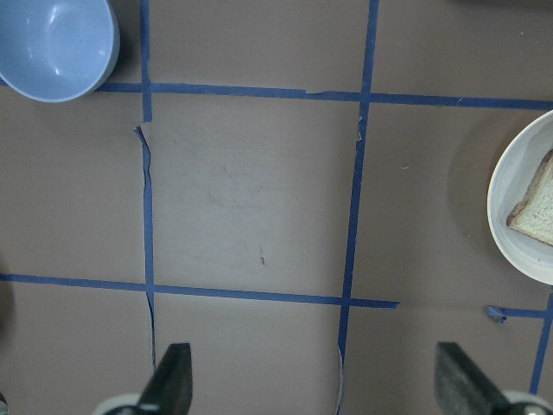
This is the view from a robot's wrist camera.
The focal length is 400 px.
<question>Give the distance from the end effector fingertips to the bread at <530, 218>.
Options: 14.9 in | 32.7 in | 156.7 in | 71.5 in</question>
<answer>14.9 in</answer>
